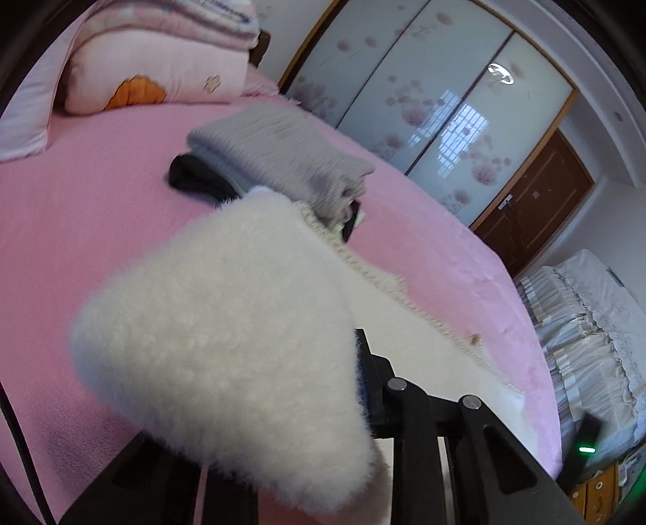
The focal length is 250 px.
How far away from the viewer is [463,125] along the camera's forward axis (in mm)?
1421

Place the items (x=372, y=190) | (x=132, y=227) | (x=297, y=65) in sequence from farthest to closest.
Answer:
(x=297, y=65) > (x=372, y=190) > (x=132, y=227)

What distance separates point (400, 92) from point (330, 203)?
1.884 metres

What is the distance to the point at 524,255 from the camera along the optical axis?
2.158 meters

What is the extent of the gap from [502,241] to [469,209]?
0.960 meters

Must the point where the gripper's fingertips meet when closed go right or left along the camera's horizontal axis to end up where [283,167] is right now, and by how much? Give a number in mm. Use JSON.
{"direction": "left", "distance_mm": 47}

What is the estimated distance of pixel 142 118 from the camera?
33.2 cm

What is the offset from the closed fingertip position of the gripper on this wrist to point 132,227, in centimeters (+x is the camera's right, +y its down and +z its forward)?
(-18.5, -8.1, 5.9)

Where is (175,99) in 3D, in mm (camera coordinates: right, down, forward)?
(-394, -471, 459)

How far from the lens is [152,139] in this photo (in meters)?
0.302

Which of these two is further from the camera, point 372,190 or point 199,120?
point 372,190

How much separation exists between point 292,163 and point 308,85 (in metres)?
2.008

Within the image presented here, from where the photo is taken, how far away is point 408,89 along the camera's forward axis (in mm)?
1431

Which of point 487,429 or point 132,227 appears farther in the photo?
point 132,227

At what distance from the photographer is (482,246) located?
1.094 metres

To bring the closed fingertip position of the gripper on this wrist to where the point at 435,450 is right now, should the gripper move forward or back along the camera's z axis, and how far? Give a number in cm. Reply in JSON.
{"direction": "back", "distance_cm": 8.5}

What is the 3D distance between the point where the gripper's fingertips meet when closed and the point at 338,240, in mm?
181

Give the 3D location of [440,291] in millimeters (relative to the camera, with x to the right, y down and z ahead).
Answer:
(227, 32, 436)

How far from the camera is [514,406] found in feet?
0.913

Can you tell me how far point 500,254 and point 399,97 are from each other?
1.989 metres

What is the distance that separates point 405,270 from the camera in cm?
41.6

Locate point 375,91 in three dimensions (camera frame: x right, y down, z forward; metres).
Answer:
(0.427, -1.430, 1.536)

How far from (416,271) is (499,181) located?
5.911 feet

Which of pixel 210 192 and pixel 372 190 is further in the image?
pixel 372 190

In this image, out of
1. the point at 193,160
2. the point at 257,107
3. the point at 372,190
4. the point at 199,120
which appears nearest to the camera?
the point at 193,160

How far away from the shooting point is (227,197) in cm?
27.6

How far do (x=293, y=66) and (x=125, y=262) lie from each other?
7.482 ft
